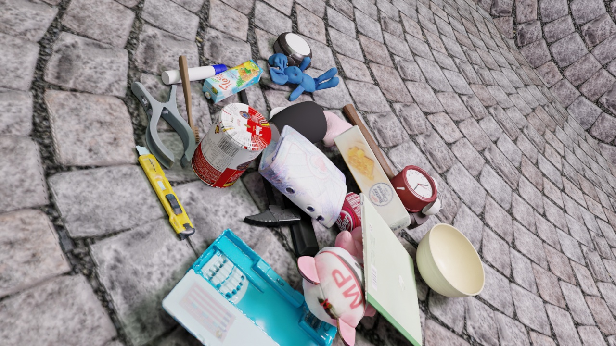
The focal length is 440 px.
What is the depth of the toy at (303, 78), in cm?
96.5
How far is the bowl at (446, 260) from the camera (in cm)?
88.1
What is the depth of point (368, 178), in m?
0.842
